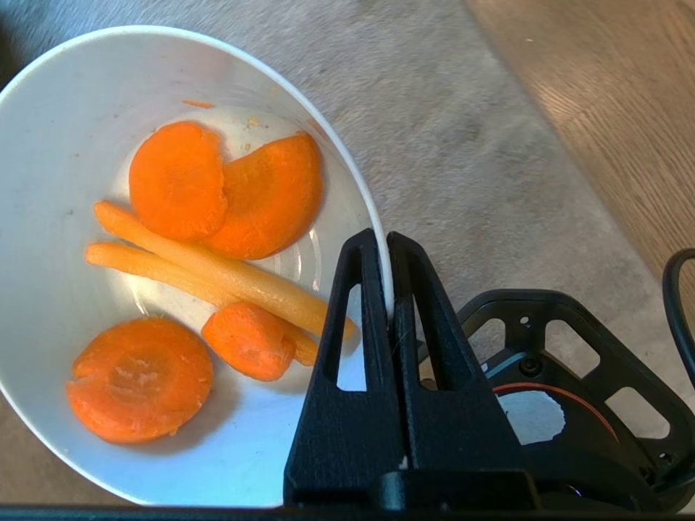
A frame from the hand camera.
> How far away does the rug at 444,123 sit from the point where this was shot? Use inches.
28 inches.
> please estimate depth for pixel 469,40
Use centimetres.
70 centimetres.
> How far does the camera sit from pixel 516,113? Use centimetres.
71 centimetres.
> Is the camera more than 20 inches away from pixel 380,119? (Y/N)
Y.
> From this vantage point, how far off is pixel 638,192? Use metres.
0.72 metres.
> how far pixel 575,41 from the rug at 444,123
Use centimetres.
22 centimetres.
